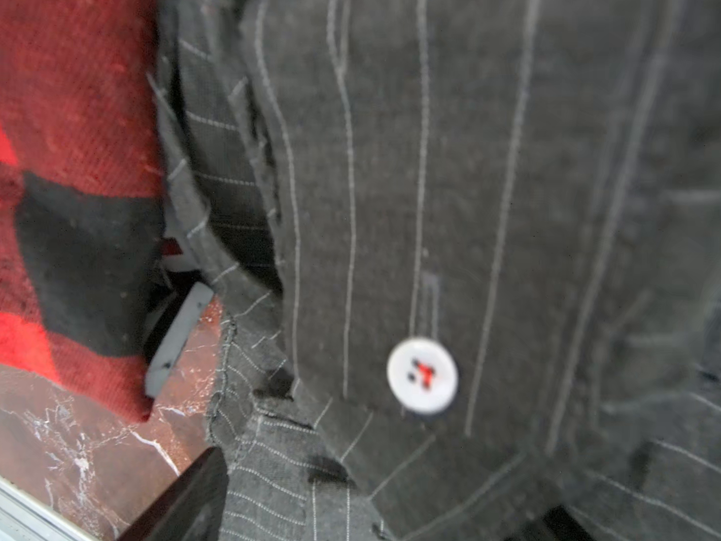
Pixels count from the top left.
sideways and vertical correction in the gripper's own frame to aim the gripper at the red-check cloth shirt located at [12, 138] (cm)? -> Left: 6.9 cm, up: 8.1 cm
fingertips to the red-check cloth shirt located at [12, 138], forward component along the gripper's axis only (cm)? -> Approx. 1.2 cm
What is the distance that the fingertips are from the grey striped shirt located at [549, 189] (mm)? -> Approx. 83 mm
